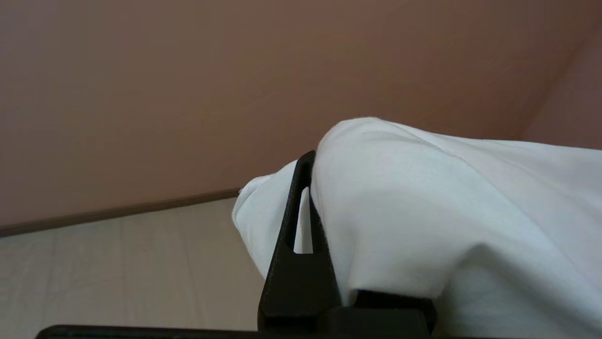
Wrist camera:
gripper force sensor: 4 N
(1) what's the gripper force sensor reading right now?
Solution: the gripper force sensor reads 4 N.
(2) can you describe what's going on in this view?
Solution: a black gripper is up against a bunched piece of white fabric. behind it there's a plain brownish wall meeting a pale floor, and the lighting is fairly dim.
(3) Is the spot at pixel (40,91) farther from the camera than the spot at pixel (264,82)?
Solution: no
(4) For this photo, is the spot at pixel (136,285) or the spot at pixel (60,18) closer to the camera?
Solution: the spot at pixel (60,18)
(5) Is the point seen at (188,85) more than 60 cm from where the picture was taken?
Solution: yes
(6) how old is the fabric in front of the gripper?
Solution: can't tell from a photo
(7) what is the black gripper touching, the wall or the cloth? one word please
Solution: cloth
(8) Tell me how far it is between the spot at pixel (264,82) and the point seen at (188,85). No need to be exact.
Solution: 25 cm
